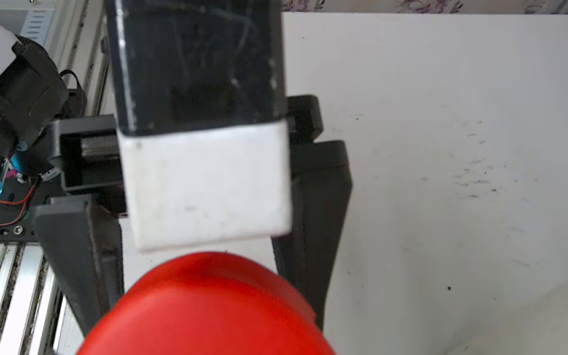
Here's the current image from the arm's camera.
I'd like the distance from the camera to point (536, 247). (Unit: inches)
20.2
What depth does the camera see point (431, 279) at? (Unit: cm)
47.3
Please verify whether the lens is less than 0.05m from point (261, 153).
nope
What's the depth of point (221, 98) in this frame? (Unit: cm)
7.9
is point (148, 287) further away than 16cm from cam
nope
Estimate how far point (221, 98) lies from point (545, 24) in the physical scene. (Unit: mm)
773
